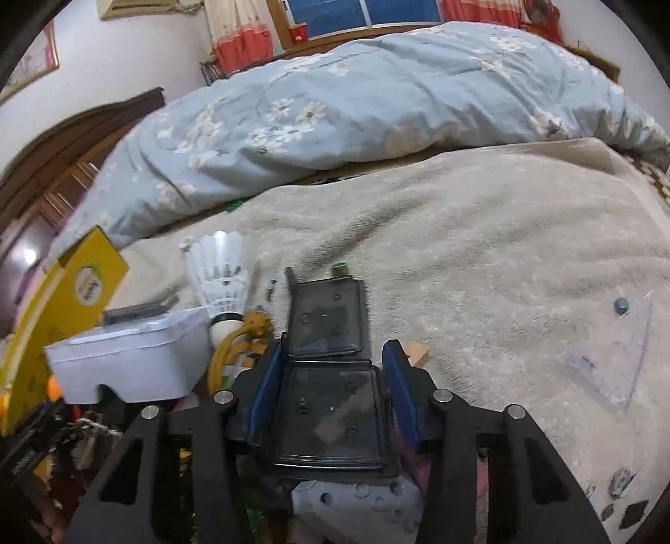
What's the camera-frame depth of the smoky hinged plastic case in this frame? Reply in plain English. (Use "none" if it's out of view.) By my estimate, the smoky hinged plastic case is 100mm from the camera.
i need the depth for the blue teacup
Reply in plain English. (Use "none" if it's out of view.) none
